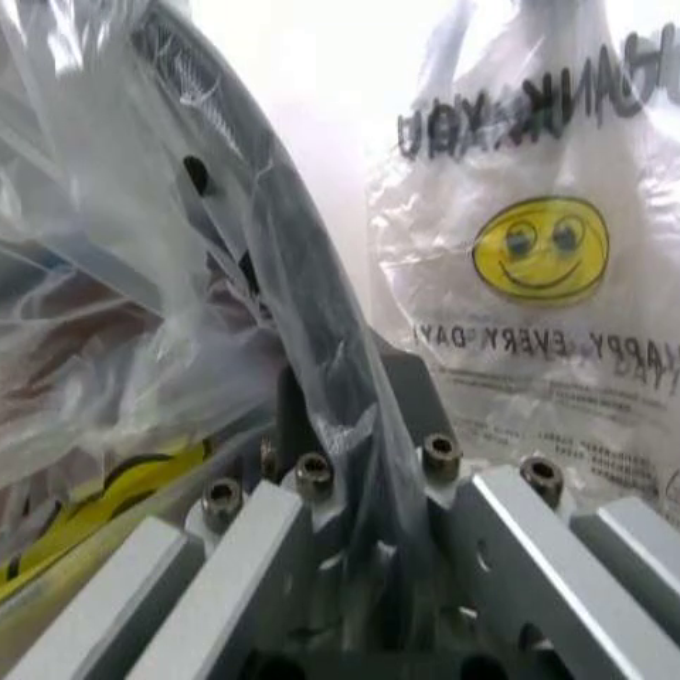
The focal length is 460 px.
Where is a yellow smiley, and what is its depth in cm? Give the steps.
Pixel: (540, 251)
Edges: (473, 250), (608, 250)
Apparent size = 608 − 473 = 135 px
Actual size ≈ 10.2 cm
Depth = focal length × actual size ÷ apparent size = 460 × 10.2 ÷ 135 = 34.8 cm
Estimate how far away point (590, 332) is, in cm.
34.1
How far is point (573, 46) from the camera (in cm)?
33.3
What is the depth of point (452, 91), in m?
0.400
